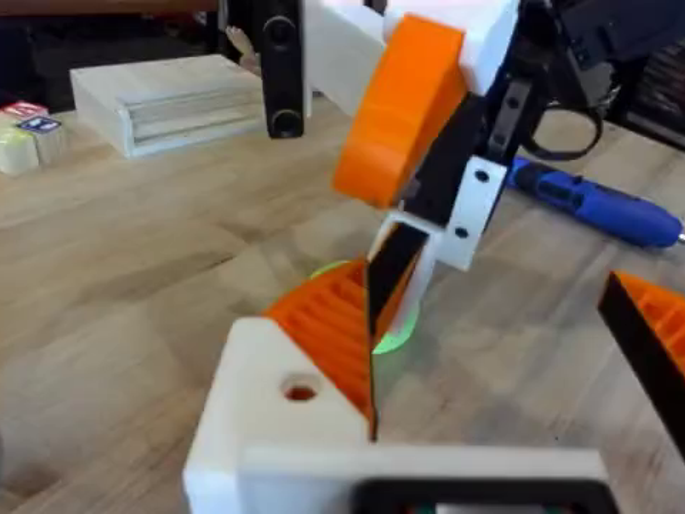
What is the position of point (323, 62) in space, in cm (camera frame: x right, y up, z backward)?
(-1.1, 11.6, -31.1)

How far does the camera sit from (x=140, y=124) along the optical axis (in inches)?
21.49

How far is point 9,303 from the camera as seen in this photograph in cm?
36.7

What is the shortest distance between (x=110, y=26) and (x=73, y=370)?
3144 millimetres

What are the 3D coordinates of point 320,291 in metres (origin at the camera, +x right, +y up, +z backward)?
(-0.006, -0.010, -0.149)

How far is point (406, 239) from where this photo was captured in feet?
0.882

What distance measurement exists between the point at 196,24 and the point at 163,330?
9.926ft

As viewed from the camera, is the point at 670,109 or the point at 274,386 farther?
the point at 670,109

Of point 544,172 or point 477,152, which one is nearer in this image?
point 477,152

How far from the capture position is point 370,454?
91 mm

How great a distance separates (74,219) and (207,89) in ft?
0.727

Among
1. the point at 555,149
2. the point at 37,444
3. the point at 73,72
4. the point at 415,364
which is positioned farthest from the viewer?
the point at 555,149

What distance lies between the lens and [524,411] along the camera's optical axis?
1.147 feet

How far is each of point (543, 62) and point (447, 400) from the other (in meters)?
0.224

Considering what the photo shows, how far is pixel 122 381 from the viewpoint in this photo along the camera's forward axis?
32.7cm

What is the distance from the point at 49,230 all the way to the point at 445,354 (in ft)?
1.090

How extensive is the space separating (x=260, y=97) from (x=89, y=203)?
25.3cm

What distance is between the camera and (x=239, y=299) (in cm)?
39.8

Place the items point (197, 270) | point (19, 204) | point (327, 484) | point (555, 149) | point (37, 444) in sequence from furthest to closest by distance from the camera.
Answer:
point (555, 149)
point (19, 204)
point (197, 270)
point (37, 444)
point (327, 484)

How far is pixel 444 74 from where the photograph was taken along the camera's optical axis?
15.2cm

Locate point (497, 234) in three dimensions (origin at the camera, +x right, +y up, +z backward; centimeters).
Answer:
(15.8, 2.3, -52.4)

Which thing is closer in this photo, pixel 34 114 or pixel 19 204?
pixel 19 204

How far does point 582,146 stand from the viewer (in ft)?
2.481
